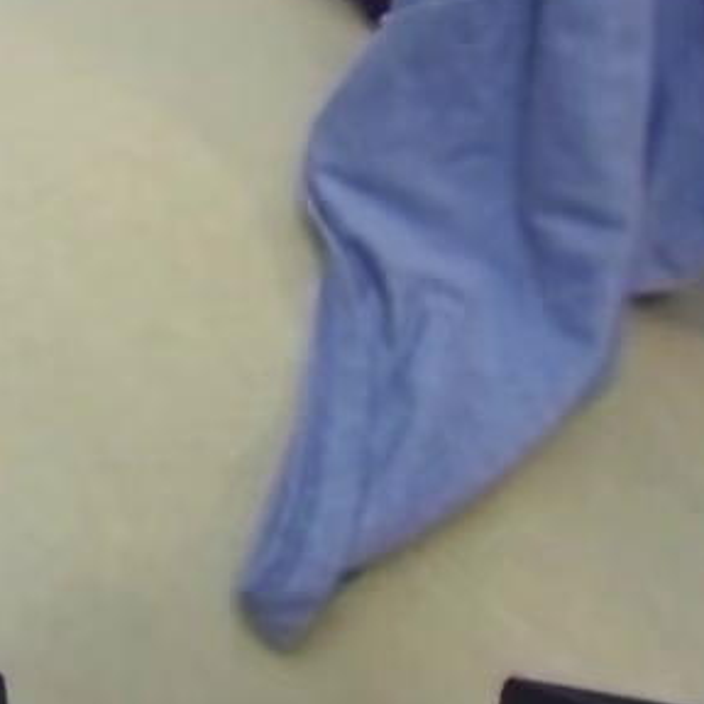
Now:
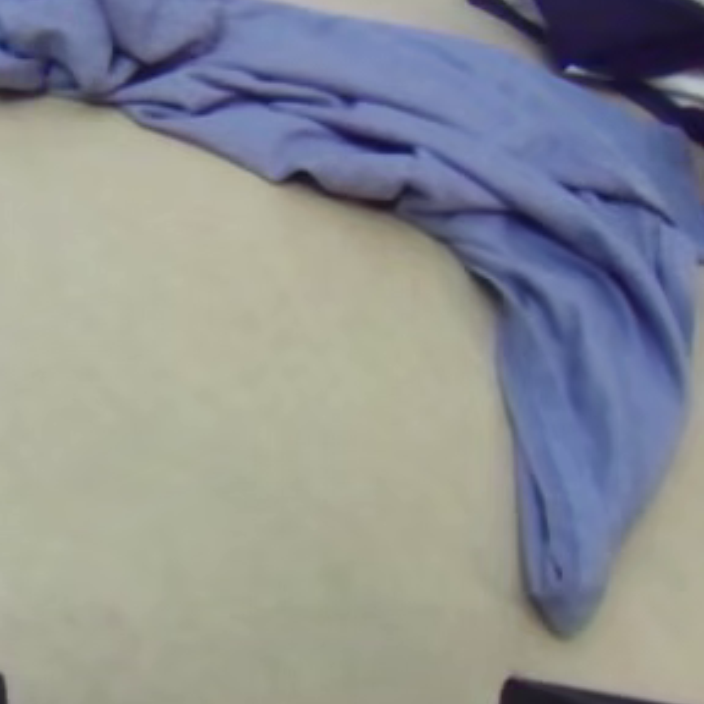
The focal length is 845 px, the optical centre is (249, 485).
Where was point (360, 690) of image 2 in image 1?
out of view
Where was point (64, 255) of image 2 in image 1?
out of view
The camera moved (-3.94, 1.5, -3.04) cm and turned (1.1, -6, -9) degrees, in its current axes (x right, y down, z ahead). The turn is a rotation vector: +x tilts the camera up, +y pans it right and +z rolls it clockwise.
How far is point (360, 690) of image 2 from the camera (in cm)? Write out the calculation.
Same point in image 1: out of view, so can't triangulate
Depth by eye ~ 25.8 cm
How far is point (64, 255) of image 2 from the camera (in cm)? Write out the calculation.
Same point in image 1: out of view, so can't triangulate
Depth by eye ~ 34.5 cm
